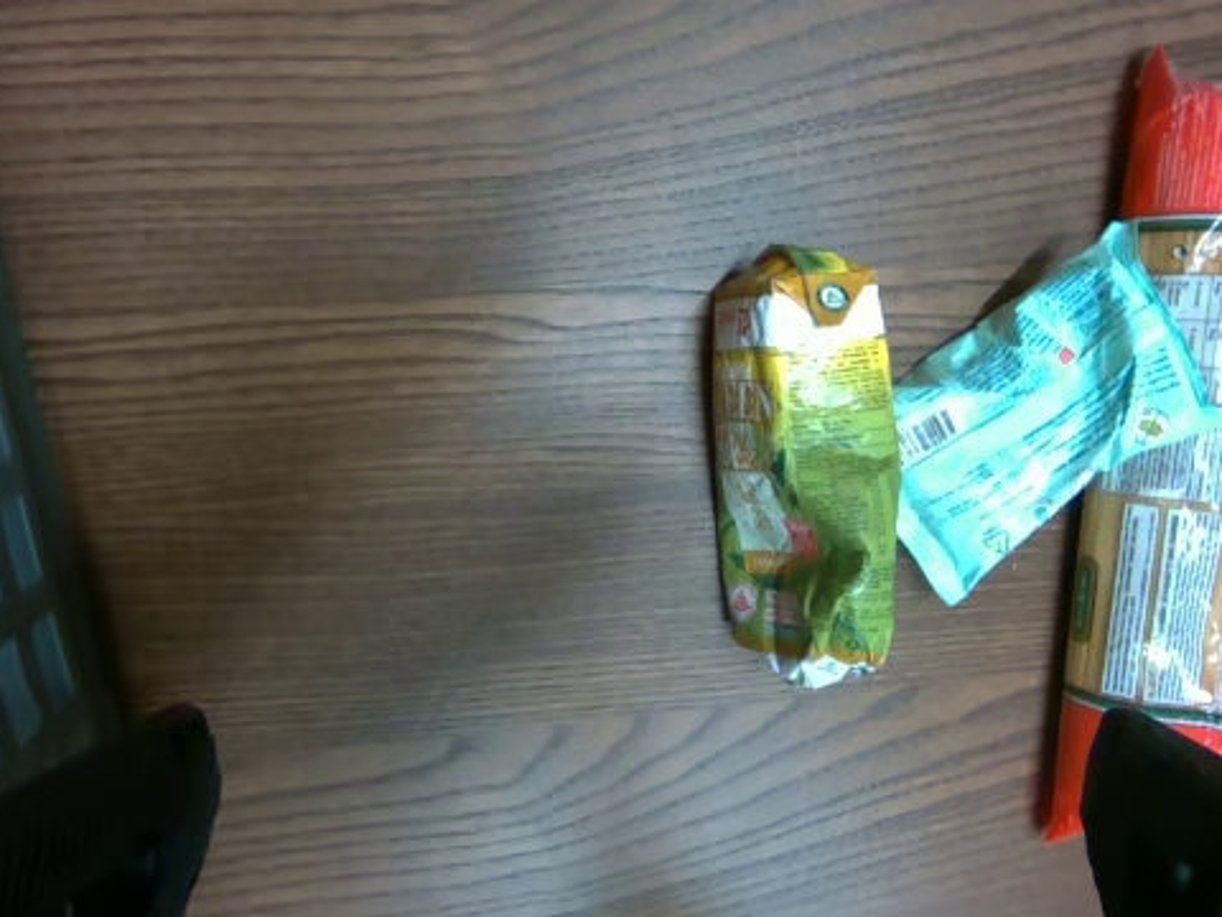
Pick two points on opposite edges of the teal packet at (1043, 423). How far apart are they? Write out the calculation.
Actual size ≈ 6.9 cm
Edges: (977, 326), (1086, 486)
Apparent size = √((1086 − 977)² + (486 − 326)²) = 194 px
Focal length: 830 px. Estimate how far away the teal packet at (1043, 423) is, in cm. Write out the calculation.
Distance = focal length × actual size / apparent size = 830 × 6.9 / 194 = 29.5 cm
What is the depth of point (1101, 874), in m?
0.085
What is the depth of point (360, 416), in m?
0.291
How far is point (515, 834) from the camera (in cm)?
32.1
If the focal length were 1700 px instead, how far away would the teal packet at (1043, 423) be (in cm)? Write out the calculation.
Distance = focal length × actual size / apparent size = 1700 × 6.9 / 194 = 60.5 cm
